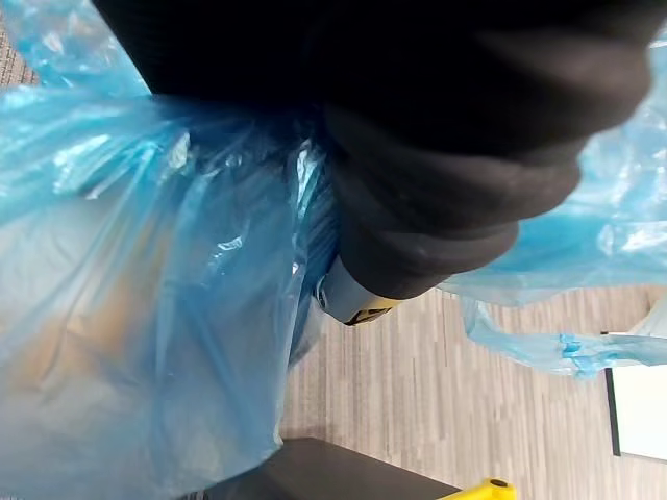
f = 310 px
how far past the spot at (353, 185) is the spot at (428, 451), depth-wise
Roughly 94.9 cm
Say how far the spot at (94, 388) is from the spot at (353, 185).
Roughly 10.9 cm
Of the spot at (6, 285) and the spot at (401, 444), which one is farther from the camera?
The spot at (401, 444)
Give me the range from the camera to the spot at (461, 458).
Roughly 112.6 cm
